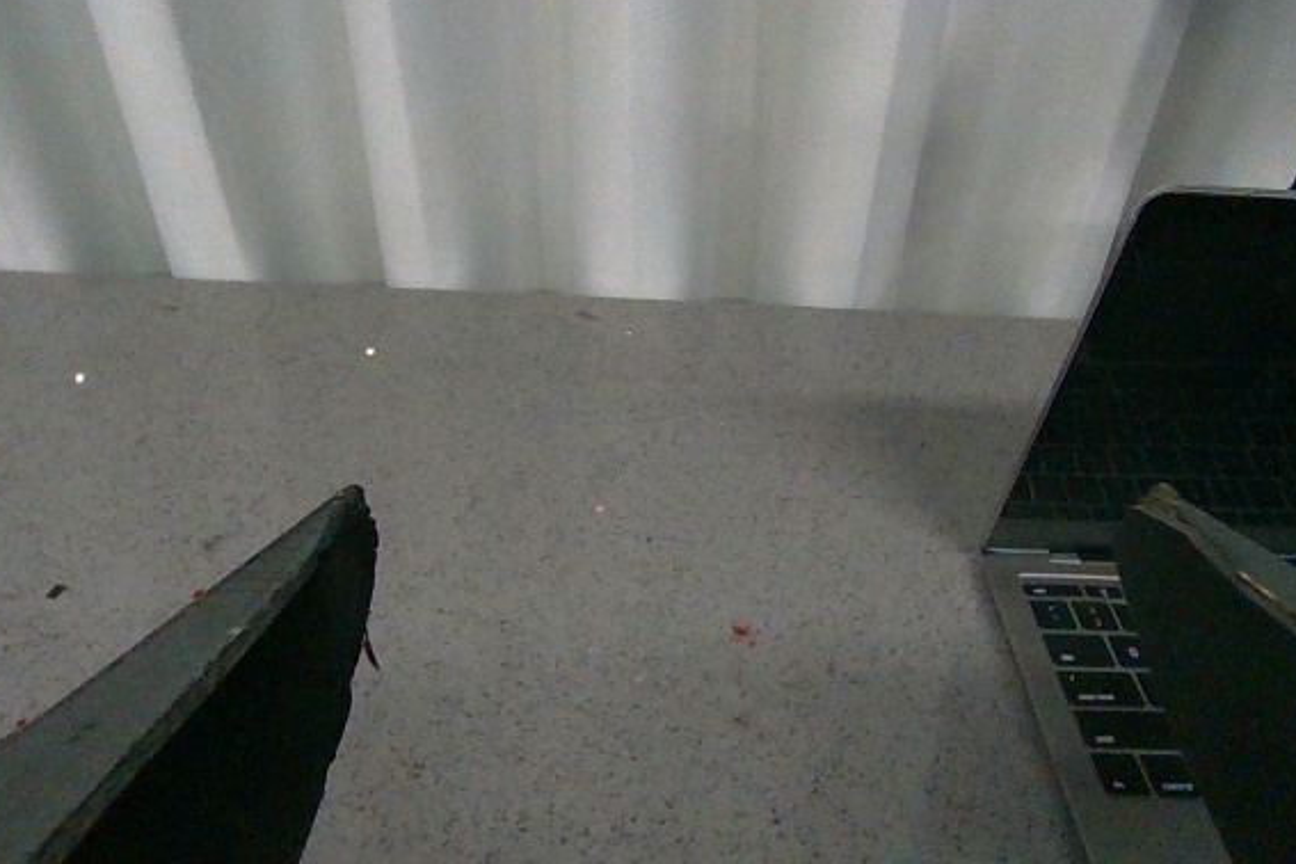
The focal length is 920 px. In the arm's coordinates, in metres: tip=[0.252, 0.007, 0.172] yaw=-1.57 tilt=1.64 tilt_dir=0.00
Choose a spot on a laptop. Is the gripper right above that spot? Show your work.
Laptop: at (1212, 453)
Where the gripper would land: below the picture
Gap right in the picture ≈ 0.235 m
Gap up in the picture ≈ 0.247 m
Picture right, in the arm's axes = (cos(yaw), sin(yaw)) = (cos(-1.57), sin(-1.57)) = (0.001, -1.000)
Picture up, in the arm's axes = (-sin(yaw), cos(yaw)) = (1.000, 0.001)
Move = gap right × picture right + gap up × picture up = 0.235 × (0.001, -1.000) + 0.247 × (1.000, 0.001) = (0.247, -0.235) m
New position = tip + move = (0.252, 0.007) + (0.247, -0.235) = (0.499, -0.228) m
Length of the move = √(0.247² + (-0.235)²) = 0.341 m
Lined up (within 0.02 m)? 0.341 ≥ 0.02, so no
